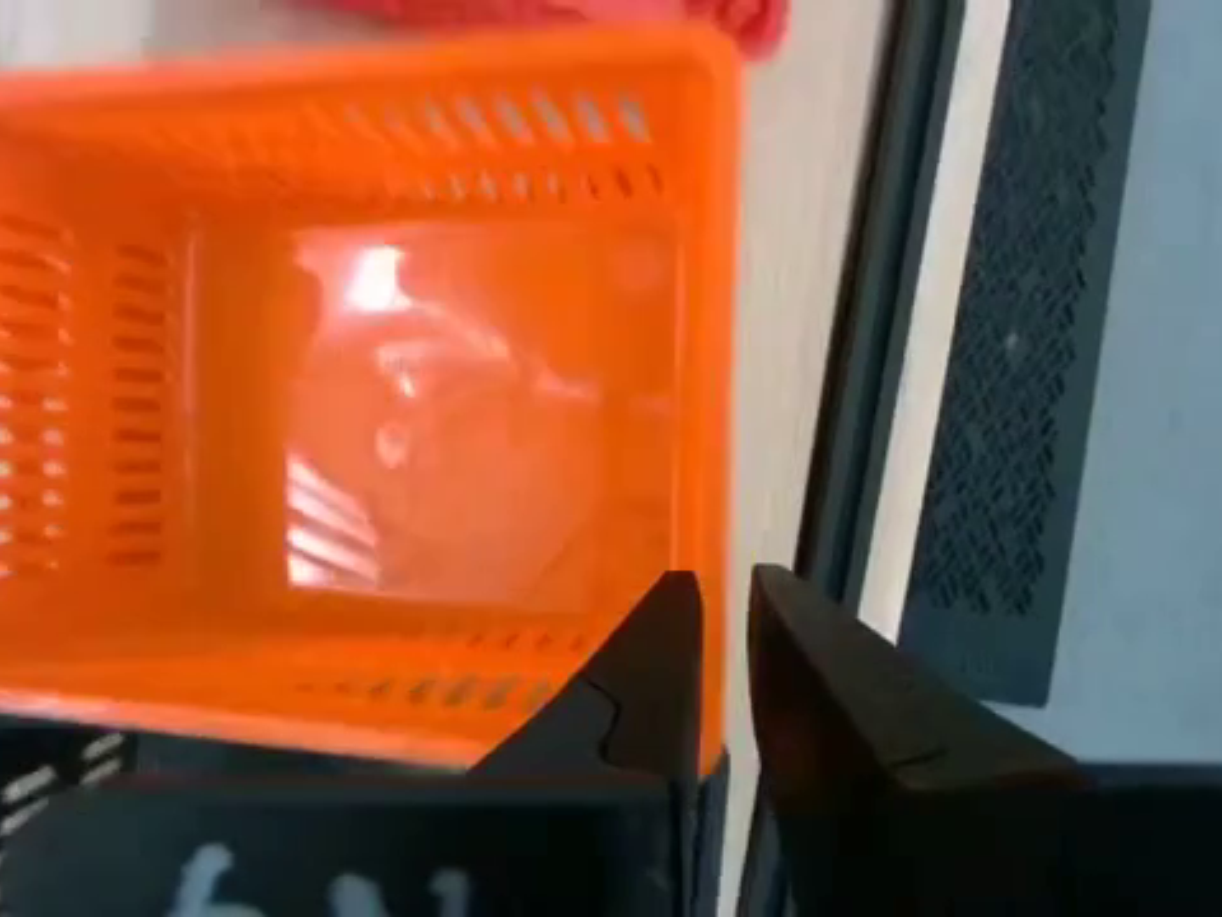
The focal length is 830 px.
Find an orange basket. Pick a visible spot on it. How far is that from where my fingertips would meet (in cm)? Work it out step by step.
Where the fingertips would meet: pixel (722, 603), depth ≈ 10.9 cm
Orange basket: pixel (309, 294), depth ≈ 21.5 cm
Forward = object depth − fingertip depth = 21.5 − 10.9 = 10.6 cm
Right of the fingertips ≈ -9.8 cm
Down from the fingertips ≈ -6.3 cm
Total distance = √(forward² + right² + down²) = √(10.6² + (-9.8)² + (-6.3)²) = 15.8 cm
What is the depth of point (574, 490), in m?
0.209
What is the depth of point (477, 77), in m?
0.146
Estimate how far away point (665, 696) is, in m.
0.070
